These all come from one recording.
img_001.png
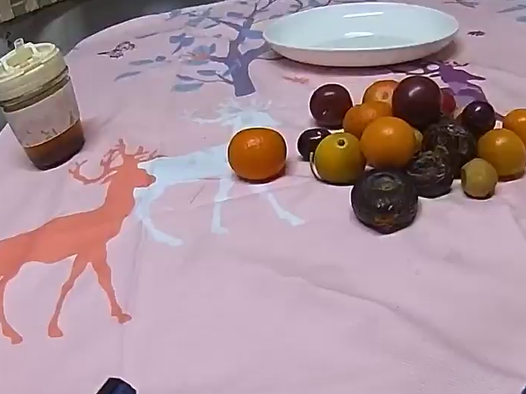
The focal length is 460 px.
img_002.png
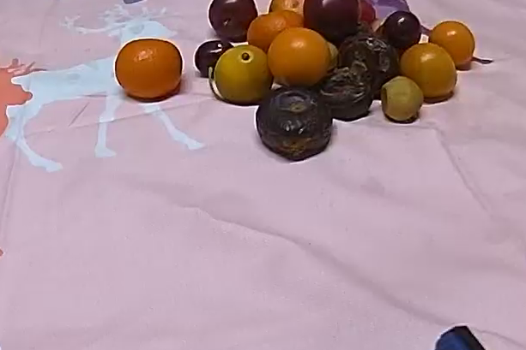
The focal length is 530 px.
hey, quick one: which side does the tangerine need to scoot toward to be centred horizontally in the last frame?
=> Right.
